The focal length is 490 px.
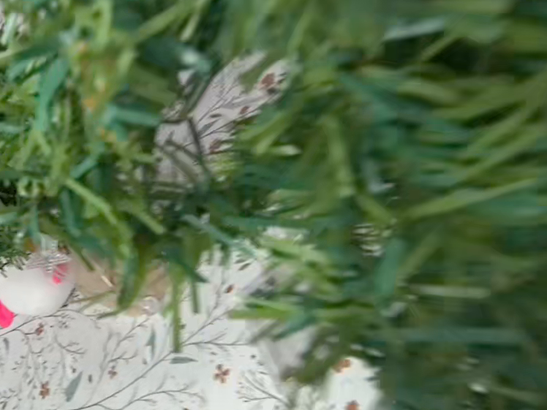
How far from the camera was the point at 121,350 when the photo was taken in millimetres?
446

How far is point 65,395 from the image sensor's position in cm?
46.2

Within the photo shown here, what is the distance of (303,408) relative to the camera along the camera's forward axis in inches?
13.27

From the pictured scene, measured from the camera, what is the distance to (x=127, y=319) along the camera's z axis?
0.459 m

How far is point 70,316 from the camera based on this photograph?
1.674 feet

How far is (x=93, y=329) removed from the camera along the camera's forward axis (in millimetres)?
481

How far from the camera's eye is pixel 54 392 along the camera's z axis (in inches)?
18.65

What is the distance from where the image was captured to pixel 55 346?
0.502 meters
